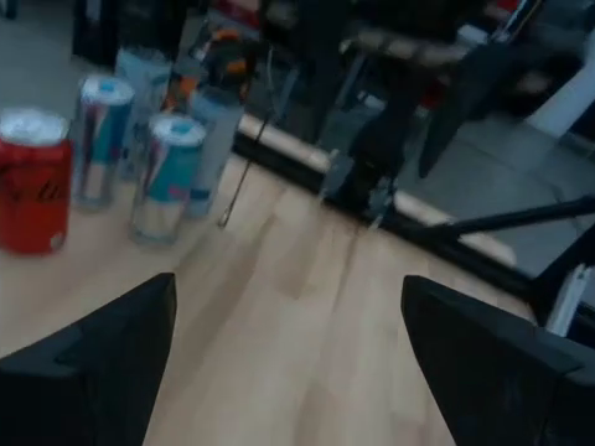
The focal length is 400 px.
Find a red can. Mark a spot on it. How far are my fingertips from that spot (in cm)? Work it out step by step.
Where the fingertips would meet: at (299, 297), depth ≈ 11.0 cm
Red can: at (26, 144), depth ≈ 30.4 cm
Forward = object depth - fingertip depth = 30.4 - 11.0 = 19.4 cm
Right of the fingertips ≈ -19.0 cm
Down from the fingertips ≈ -8.2 cm
Total distance = √(forward² + right² + down²) = √(19.4² + (-19.0)² + (-8.2)²) = 28.4 cm
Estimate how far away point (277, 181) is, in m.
0.731
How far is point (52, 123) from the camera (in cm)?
33.2
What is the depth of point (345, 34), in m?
0.222
